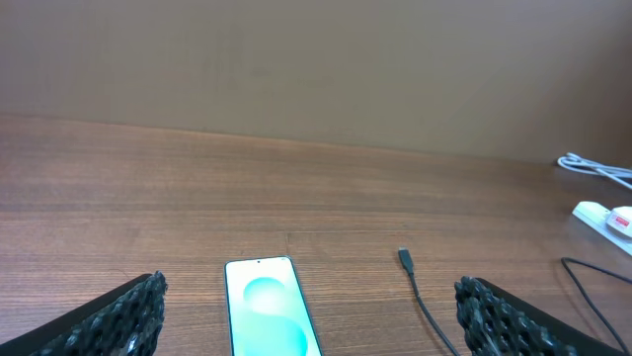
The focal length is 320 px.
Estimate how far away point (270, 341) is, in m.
0.255
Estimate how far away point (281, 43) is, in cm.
54.0
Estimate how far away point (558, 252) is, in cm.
45.3
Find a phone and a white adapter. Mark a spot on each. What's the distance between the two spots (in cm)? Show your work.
Phone: pixel (271, 326), depth: about 26.6 cm
White adapter: pixel (610, 222), depth: about 50.3 cm
Gap across the image: about 50.8 cm
Depth gap = 50.3 - 26.6 = 23.7 cm
Distance = sqrt(gap across the image^2 + depth gap^2) = sqrt(50.8^2 + 23.7^2) = 56.1 cm
